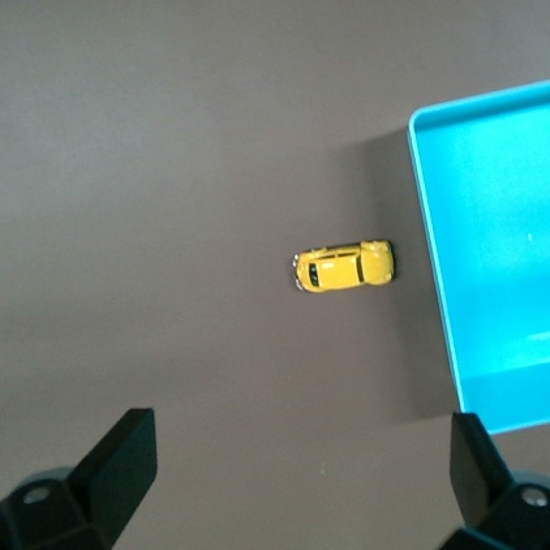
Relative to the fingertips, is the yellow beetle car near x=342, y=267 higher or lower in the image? The yellow beetle car near x=342, y=267 is higher in the image.
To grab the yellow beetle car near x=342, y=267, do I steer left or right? right
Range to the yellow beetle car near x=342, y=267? The depth is 53.0 cm.
